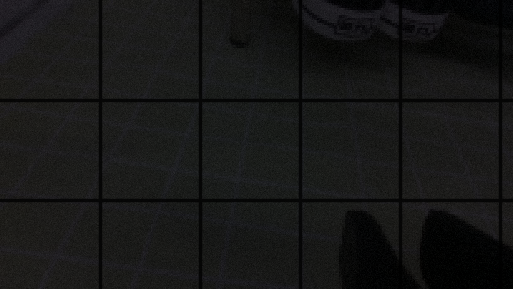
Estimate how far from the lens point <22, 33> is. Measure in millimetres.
Around 375 mm.
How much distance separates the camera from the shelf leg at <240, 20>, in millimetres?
Its depth is about 388 mm.
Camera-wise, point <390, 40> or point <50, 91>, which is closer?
The closer one is point <50, 91>.
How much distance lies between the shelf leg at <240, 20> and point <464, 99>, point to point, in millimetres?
Estimated: 253 mm.
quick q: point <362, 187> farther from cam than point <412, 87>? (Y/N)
N.
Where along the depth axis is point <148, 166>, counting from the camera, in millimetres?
Depth: 271 mm.
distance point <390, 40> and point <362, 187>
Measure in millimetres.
Straight line: 261 mm.
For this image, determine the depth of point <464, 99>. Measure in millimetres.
Its depth is about 387 mm.
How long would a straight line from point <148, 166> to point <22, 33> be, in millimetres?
Looks like 233 mm.
